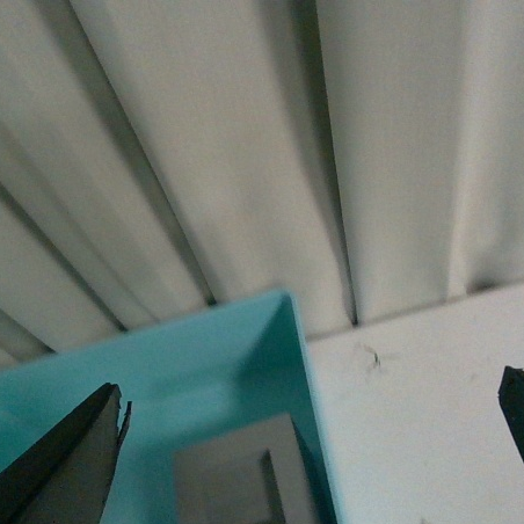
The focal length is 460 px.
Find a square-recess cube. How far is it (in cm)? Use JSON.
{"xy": [245, 497], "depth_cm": 29.8}
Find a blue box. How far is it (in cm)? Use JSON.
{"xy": [203, 376], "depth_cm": 43.9}
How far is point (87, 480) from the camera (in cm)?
8.3
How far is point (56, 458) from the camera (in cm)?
7.5
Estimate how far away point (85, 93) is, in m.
0.245
